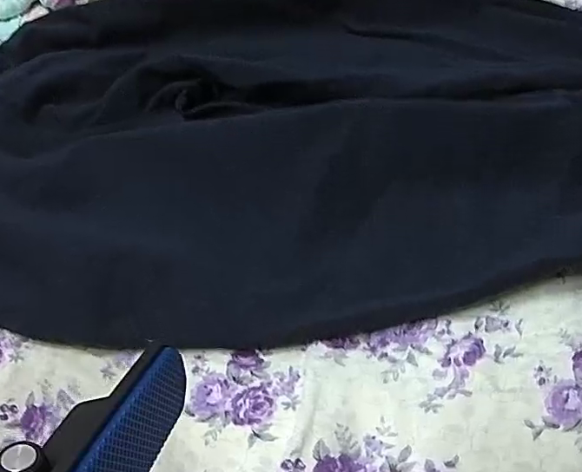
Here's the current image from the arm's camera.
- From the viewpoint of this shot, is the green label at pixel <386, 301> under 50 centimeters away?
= Not in view.
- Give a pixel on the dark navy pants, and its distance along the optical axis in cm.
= <310, 159>, 30.5 centimeters
